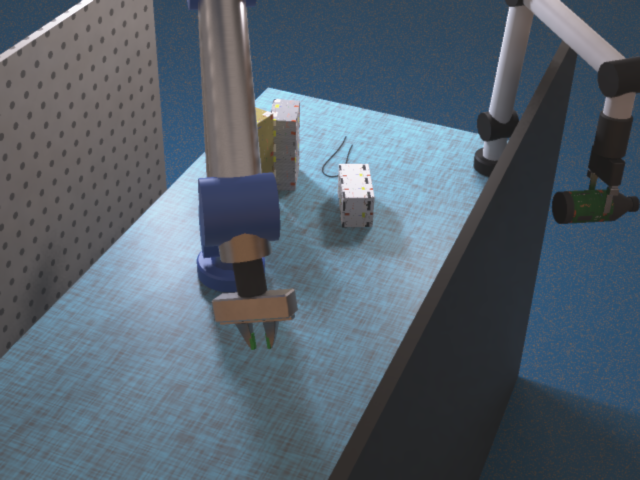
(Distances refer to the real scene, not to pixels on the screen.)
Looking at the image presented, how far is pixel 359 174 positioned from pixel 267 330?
0.717 m

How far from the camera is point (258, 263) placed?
59.58 inches

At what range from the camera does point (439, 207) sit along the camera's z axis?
221.8 centimetres

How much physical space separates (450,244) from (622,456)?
0.887 metres

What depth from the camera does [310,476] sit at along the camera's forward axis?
1.611 m

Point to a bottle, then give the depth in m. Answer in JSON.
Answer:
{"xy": [590, 206], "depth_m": 1.939}

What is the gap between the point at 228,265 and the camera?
1.962 meters

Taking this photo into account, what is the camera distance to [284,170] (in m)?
2.226

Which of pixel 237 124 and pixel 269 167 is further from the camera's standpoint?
pixel 269 167

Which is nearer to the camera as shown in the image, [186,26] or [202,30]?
[202,30]

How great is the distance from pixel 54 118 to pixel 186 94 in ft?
5.781

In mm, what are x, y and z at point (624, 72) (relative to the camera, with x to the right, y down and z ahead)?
(531, -292, 1824)

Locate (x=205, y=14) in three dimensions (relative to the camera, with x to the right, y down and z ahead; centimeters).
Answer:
(-17.8, -35.1, 163.1)

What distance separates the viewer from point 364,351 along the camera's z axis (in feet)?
6.055

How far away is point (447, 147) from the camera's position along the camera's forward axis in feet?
7.937

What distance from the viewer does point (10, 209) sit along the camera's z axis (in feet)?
7.516

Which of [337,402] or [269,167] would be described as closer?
[337,402]

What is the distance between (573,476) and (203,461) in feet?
4.107
